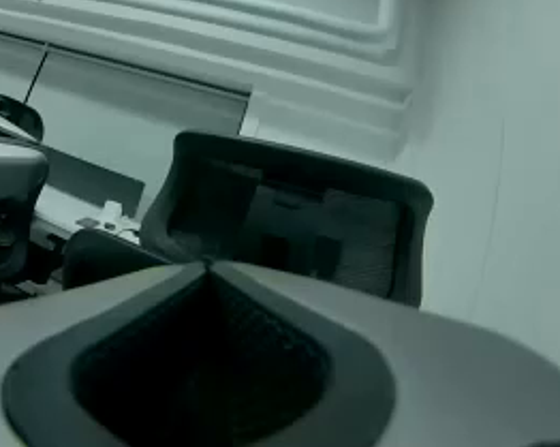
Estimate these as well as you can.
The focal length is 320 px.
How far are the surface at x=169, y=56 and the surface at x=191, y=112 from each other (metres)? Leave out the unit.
0.42
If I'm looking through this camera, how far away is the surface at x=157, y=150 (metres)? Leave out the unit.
2.07
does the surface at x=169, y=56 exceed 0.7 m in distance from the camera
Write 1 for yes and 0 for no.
1
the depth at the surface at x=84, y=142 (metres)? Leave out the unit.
2.00
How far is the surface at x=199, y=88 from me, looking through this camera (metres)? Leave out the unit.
2.03
